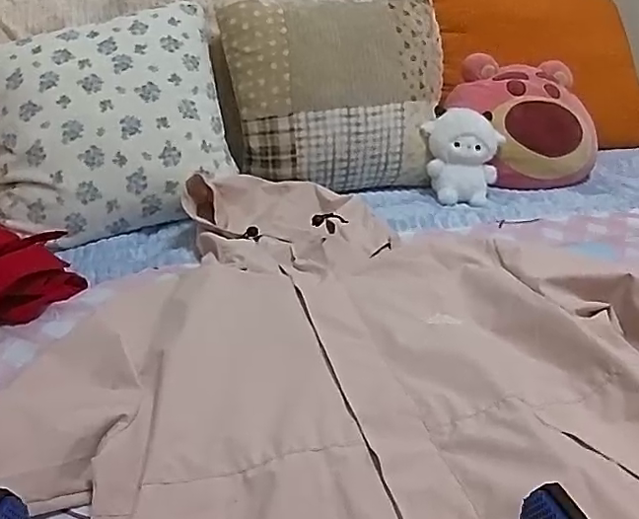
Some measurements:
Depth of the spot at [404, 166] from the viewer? Approx. 106.2 cm
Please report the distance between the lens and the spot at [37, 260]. Approx. 72.4 cm
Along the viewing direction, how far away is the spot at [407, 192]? Approx. 109.1 cm
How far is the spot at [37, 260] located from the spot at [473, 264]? Approx. 54.4 cm
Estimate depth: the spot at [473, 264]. Approx. 70.5 cm
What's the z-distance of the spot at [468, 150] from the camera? Approx. 103.5 cm
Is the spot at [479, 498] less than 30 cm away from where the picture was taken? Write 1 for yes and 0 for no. 0
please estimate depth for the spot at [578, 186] Approx. 114.4 cm
